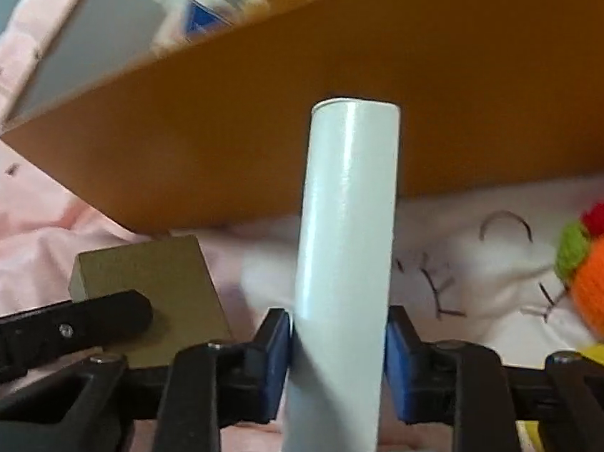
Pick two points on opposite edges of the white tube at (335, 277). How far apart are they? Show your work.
Real span ≈ 2.3 cm
Edges: (296, 275), (389, 282)
Span in the image = √((389 − 296)² + (282 − 275)²) = 93 px
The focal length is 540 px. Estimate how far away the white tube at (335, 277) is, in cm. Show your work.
Depth = focal length × real span / span in the image = 540 × 2.3 / 93 = 13.4 cm
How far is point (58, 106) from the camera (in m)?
0.219
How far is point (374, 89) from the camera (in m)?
0.187
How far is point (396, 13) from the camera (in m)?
0.156
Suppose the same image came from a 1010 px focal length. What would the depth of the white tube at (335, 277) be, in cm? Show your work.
Depth = focal length × real span / span in the image = 1010 × 2.3 / 93 = 25.0 cm
